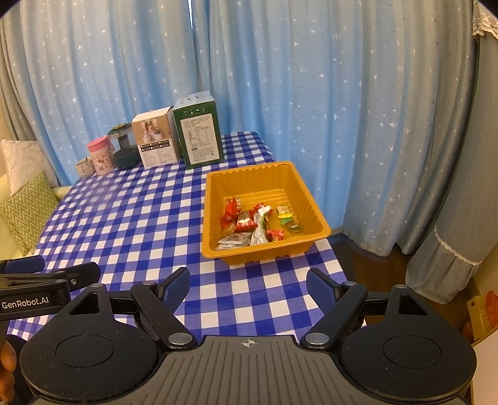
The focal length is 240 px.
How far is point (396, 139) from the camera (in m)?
0.836
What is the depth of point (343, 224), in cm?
132.5
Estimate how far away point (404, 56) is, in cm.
60.3
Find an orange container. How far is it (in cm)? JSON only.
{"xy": [275, 184], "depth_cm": 57.9}
